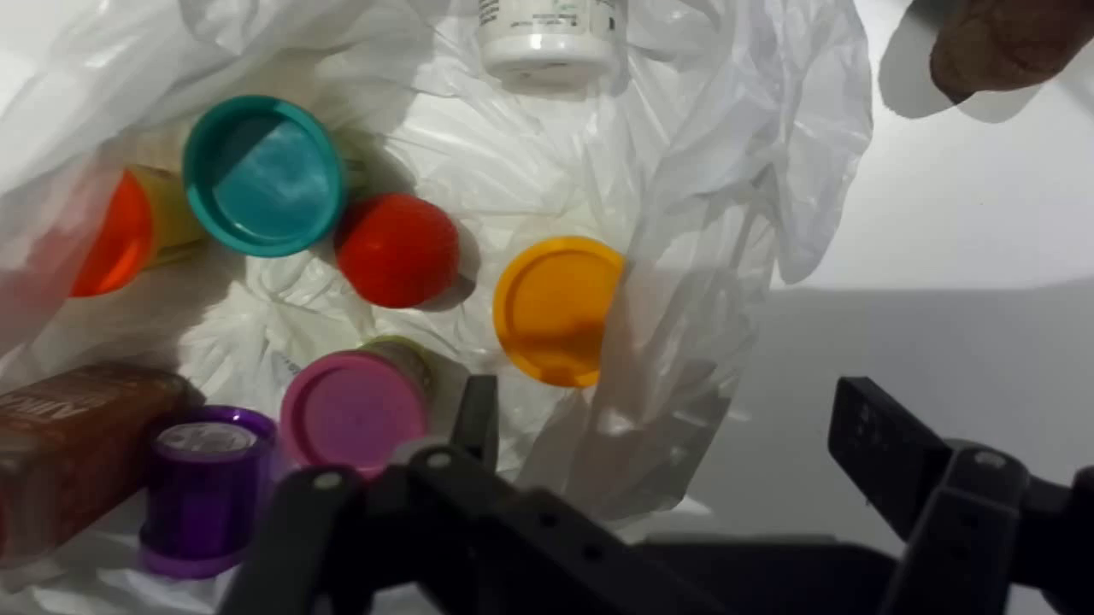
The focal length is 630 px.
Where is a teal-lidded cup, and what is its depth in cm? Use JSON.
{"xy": [263, 172], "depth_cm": 20.3}
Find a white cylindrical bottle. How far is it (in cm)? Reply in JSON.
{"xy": [544, 37], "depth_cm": 20.6}
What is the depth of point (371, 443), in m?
0.223
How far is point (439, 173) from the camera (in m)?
0.247
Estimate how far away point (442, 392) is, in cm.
26.2
